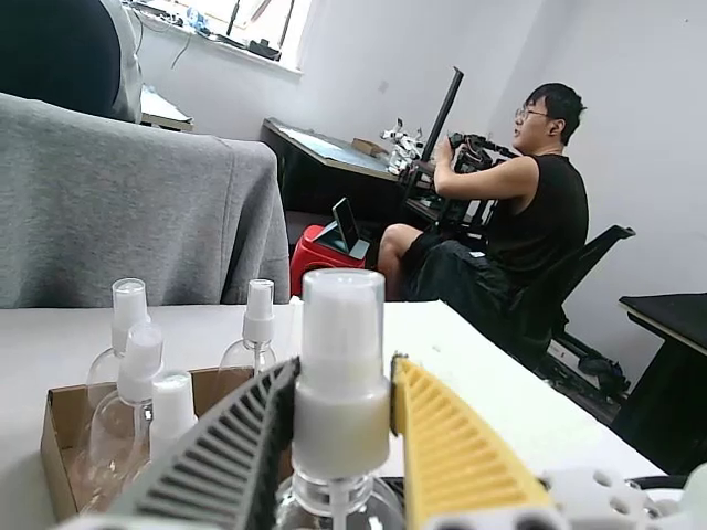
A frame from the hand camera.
Any idea how far the spot at 689,20 is from the box located at 61,424?
Answer:
2751 millimeters
I need to know if the box located at 61,424 is closer than 800 millimeters to the camera.
Answer:
yep
Is it the case that the spot at 426,127 is closer to the camera than the spot at 367,213?
Answer:
nope
What's the distance to the spot at 689,20 from the camera position?
Answer:
2172 millimeters.
Quick one: depth of the spot at 10,347?
Answer:
The depth is 442 millimeters.
Which is further off, the spot at 512,341 or the spot at 541,502?
Answer:
the spot at 512,341
